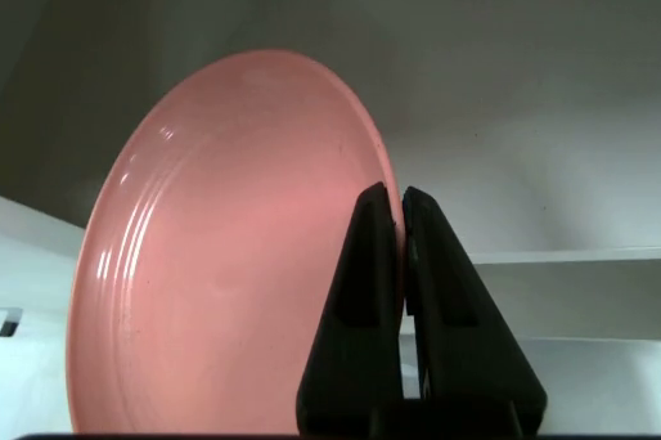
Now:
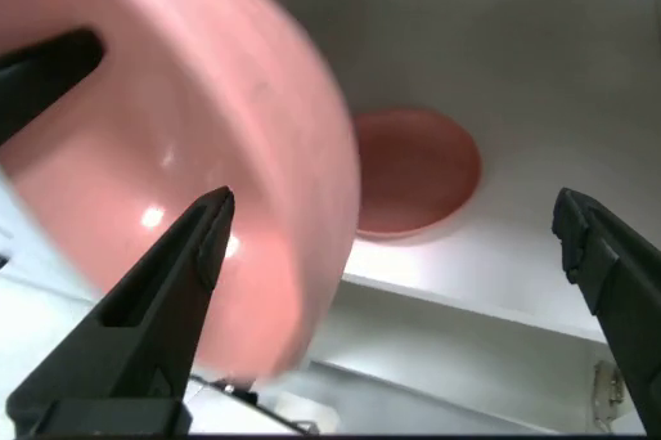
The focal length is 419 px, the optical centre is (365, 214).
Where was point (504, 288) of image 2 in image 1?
[538, 223]
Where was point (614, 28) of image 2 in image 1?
out of view
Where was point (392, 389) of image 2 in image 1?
hidden
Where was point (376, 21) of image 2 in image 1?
out of view
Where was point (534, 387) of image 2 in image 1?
[612, 299]
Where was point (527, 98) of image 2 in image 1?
out of view
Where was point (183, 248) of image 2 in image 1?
on the gripper
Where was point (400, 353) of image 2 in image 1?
hidden
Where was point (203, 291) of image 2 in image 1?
on the gripper
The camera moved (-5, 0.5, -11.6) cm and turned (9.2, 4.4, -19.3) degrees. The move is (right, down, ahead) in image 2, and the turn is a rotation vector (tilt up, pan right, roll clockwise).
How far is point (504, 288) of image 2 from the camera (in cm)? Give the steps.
In image 1: (538, 223)
Lens distortion: small
Corrected for the turn = (538, 223) rotated by (-9.2, -4.4, 19.3) degrees = (482, 341)
Disparity in y = 341 − 288 = 53 px
Pixels from centre = 341 − 214 = 127 px
Depth = (focal length × move down − pixels from centre × move ahead) ÷ disparity = (419 × 0.5 − 127 × (-11.6)) ÷ 53 = (209.5 − (-1473.2)) ÷ 53 = 1682.7 ÷ 53 = 31.7 cm
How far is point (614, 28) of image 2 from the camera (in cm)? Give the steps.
In image 1: out of view, so can't triangulate
Estimated depth ≈ 45.4 cm
